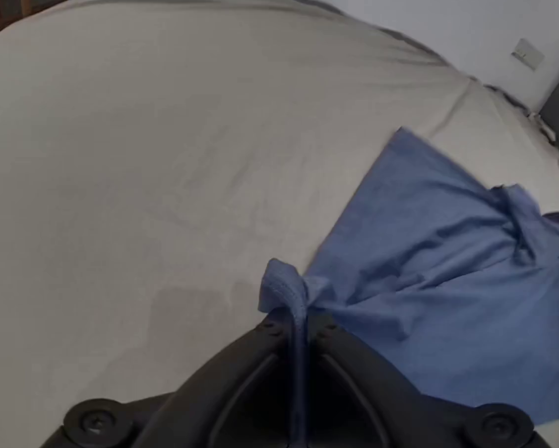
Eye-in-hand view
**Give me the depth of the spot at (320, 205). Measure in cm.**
27.8 cm

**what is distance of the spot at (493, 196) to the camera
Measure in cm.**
34.3 cm

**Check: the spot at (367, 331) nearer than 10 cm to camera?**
no

